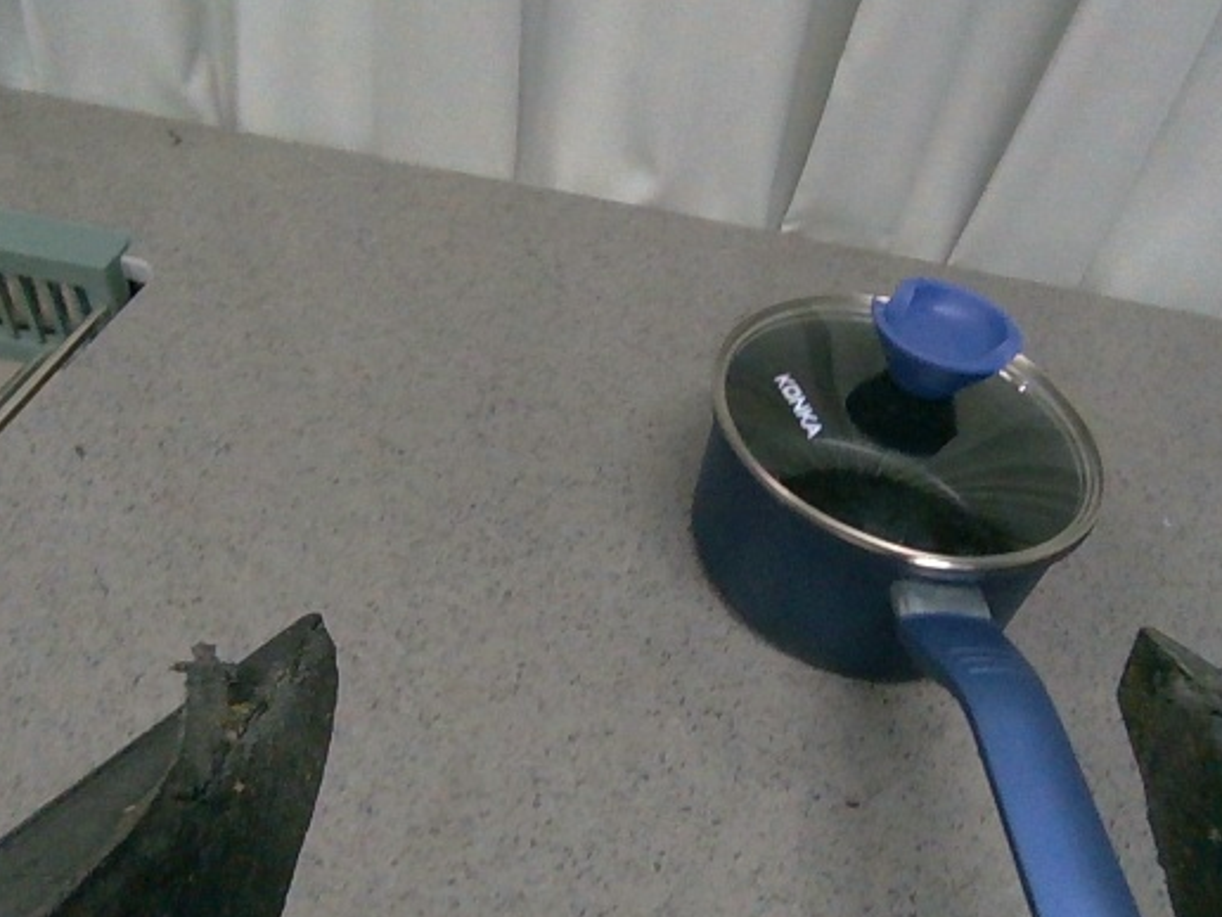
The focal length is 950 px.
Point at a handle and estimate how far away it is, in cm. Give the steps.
Pixel: (1040, 811)
Edge pixels: (1002, 825), (1087, 788)
Size in the image = √((1087 − 1002)² + (825 − 788)²) = 93 px
True size ≈ 2.7 cm
Distance = focal length × true size / size in the image = 950 × 2.7 / 93 = 27.6 cm
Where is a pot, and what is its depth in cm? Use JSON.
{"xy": [886, 529], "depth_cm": 34.6}
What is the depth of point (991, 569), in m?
0.34
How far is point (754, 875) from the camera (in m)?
0.33
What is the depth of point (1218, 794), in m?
0.08
